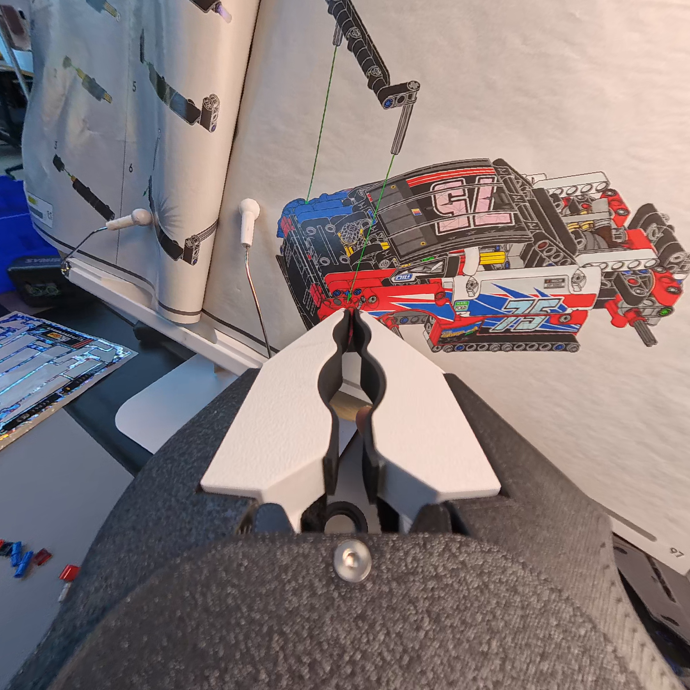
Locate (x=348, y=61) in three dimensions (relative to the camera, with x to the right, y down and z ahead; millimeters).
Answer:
(2, -124, 135)

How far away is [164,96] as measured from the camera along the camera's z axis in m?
0.15

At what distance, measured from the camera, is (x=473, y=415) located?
8.0 centimetres

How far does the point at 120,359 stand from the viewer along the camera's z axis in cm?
39.1

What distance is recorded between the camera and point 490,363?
0.452ft

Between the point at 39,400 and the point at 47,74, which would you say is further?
the point at 39,400

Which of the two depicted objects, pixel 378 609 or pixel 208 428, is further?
pixel 208 428

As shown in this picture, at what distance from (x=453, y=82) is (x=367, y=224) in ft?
0.21

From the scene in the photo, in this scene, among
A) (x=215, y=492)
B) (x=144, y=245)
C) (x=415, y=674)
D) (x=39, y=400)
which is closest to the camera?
(x=415, y=674)

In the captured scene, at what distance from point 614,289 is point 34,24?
0.41 metres

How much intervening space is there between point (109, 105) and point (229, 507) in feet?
0.86

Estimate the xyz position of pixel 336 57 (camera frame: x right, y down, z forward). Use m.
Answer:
(-0.004, -0.127, 0.137)

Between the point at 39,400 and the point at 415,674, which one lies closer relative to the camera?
the point at 415,674

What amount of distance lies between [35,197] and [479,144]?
0.34 meters

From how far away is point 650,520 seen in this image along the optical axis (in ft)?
0.39

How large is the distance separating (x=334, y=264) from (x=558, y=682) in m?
0.14

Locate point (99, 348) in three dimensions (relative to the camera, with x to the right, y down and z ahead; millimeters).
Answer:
(-304, 4, 400)

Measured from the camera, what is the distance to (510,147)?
0.12 m

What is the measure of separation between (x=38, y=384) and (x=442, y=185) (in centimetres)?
43.6

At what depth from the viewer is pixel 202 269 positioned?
0.18m

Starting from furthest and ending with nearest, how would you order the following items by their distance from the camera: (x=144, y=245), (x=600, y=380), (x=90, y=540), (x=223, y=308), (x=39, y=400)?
(x=39, y=400), (x=90, y=540), (x=144, y=245), (x=223, y=308), (x=600, y=380)

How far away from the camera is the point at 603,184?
11.3 centimetres

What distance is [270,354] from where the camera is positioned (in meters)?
0.17
